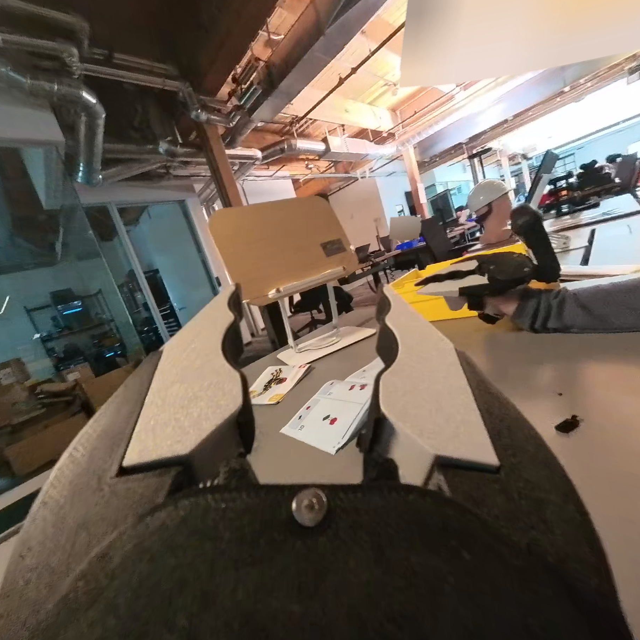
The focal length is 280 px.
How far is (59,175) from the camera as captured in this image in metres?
2.578

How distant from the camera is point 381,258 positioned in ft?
10.138

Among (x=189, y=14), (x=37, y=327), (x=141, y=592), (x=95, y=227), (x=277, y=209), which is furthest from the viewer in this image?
(x=37, y=327)

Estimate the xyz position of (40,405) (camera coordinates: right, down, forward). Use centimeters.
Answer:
(-205.4, 62.6, 205.4)

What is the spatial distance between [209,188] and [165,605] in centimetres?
497.8

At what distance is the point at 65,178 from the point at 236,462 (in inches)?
148.31

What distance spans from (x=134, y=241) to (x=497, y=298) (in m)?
4.906

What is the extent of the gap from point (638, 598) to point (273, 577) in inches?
8.16

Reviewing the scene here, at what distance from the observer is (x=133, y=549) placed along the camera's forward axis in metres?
0.045

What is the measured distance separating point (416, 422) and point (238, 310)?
3.14 inches

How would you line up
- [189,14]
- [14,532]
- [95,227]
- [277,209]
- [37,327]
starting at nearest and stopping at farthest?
1. [14,532]
2. [277,209]
3. [189,14]
4. [95,227]
5. [37,327]

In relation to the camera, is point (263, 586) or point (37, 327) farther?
point (37, 327)

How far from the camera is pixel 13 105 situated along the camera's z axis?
1.956 metres

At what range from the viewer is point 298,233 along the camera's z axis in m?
0.693

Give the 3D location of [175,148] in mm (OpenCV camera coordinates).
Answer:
(-1519, -1808, 2895)

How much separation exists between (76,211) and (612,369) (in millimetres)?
4412

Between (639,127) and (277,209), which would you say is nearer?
(277,209)

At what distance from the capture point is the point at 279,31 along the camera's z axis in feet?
9.360

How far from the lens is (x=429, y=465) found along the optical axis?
64 millimetres

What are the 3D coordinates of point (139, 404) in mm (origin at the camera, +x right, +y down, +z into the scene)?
(-46, 22, 72)

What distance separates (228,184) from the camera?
3.086 m

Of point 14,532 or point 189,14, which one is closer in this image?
point 14,532

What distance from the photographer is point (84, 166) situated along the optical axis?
264.7 cm
